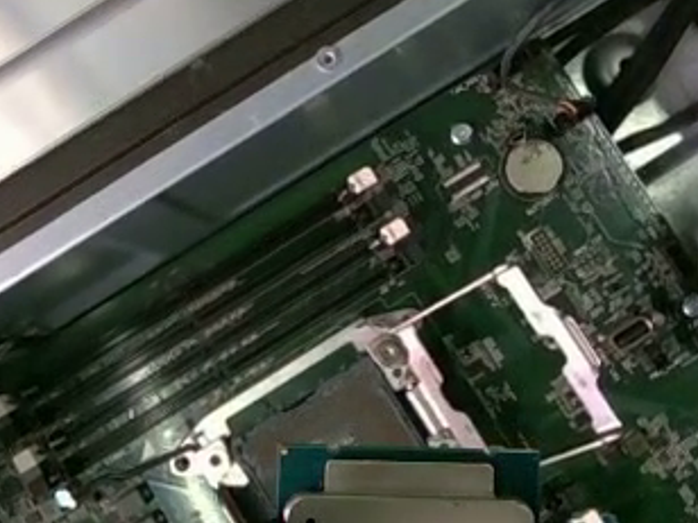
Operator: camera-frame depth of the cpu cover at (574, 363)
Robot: 266 millimeters
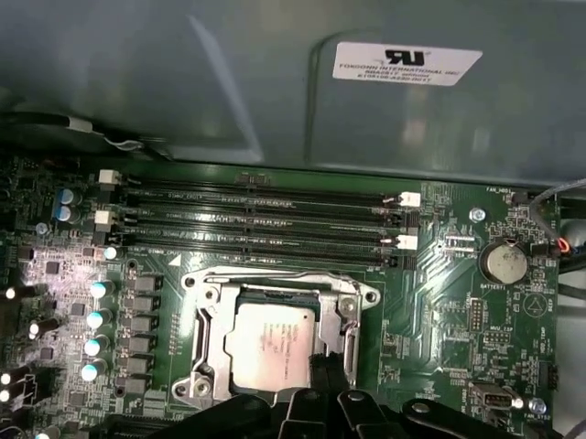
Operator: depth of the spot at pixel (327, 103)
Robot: 107 millimeters
